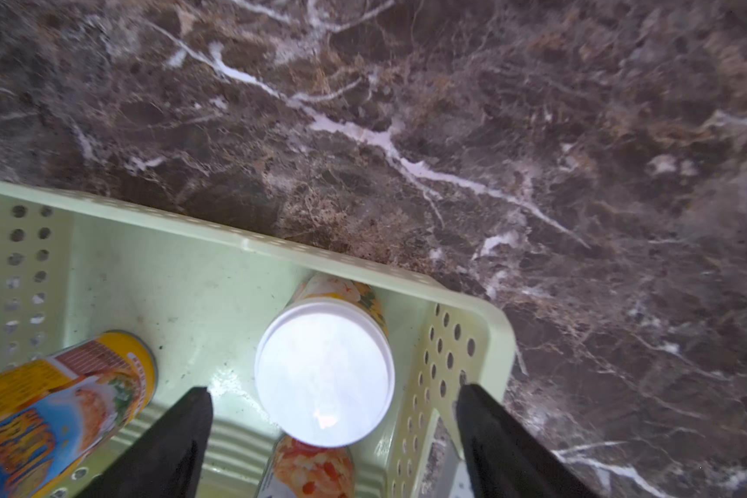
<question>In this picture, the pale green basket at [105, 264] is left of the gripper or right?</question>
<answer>left</answer>
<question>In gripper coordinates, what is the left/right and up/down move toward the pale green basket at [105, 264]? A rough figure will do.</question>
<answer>17 centimetres left, then 3 centimetres down</answer>
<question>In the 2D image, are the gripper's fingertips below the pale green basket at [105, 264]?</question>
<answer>yes</answer>
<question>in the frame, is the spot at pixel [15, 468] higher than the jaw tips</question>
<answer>no</answer>
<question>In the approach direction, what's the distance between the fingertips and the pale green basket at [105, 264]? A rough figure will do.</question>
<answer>13 centimetres</answer>
